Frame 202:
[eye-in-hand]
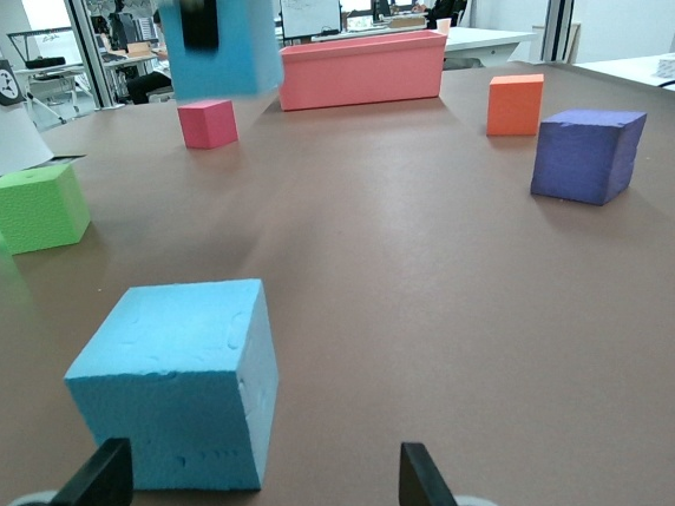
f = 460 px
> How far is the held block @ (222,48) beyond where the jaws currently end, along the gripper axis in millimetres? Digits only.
182
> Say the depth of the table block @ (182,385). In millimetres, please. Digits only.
150
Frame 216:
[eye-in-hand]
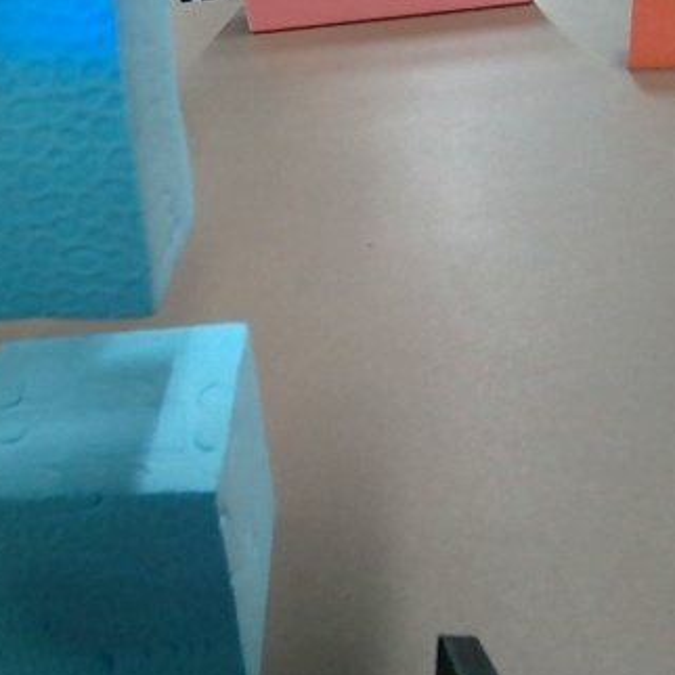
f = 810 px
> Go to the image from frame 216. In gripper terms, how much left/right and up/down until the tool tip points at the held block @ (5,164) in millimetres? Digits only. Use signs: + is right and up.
-25, +92
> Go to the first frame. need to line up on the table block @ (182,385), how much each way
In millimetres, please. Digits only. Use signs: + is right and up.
-28, +28
